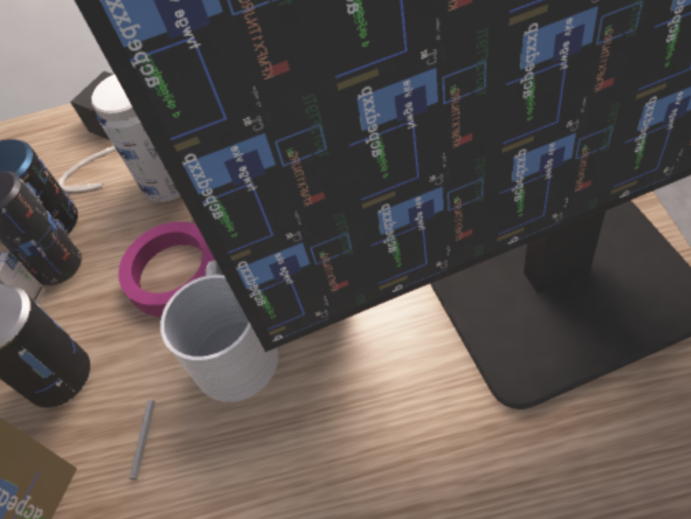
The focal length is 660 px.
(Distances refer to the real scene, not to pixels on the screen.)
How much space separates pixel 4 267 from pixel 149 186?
6.69 inches

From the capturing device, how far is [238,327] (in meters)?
0.652

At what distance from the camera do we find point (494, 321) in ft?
1.993

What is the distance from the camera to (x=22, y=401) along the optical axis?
646mm

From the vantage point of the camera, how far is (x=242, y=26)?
0.945 ft

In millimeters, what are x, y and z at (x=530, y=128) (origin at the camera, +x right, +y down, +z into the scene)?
(116, -83, 414)

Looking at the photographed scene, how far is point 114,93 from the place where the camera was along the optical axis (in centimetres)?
66.5

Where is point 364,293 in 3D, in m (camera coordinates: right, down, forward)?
(0.014, 0.025, 0.489)

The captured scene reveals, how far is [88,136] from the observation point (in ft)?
2.804

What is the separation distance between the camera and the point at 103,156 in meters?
0.828

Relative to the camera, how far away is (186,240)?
717 millimetres

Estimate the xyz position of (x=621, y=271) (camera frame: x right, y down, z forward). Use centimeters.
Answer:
(25.6, 1.1, 61.6)

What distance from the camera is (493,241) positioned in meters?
0.500
